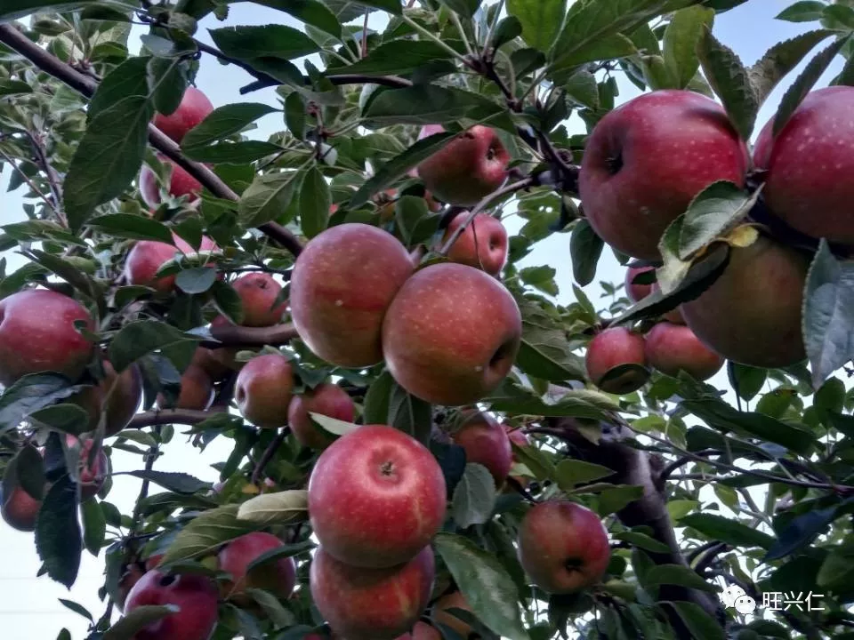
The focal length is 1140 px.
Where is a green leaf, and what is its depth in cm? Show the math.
Position in the image: (106, 158)
Edge pixels: (68, 224), (141, 98)
Span in pixels = sqrt((141 - 68)^2 + (224 - 98)^2) = 146 px
Real span: about 7.7 cm
Distance from the camera = focal length * real span / span in pixels = 1140 * 7.7 / 146 = 60.1 cm
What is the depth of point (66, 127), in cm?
93.7
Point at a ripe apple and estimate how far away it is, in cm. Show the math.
Position in the image: (655, 166)
Edge pixels: (592, 225), (719, 106)
Span in pixels = sqrt((719 - 592)^2 + (225 - 106)^2) = 174 px
Real span: about 8.2 cm
Distance from the camera = focal length * real span / span in pixels = 1140 * 8.2 / 174 = 53.7 cm
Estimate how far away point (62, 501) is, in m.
0.74
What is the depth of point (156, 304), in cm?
82.6
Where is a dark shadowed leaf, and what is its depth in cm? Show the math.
Position in the image: (60, 532)
Edge pixels: (60, 477), (60, 583)
Span in pixels = 583 - 477 = 106 px
Real span: about 6.8 cm
Distance from the camera = focal length * real span / span in pixels = 1140 * 6.8 / 106 = 73.1 cm
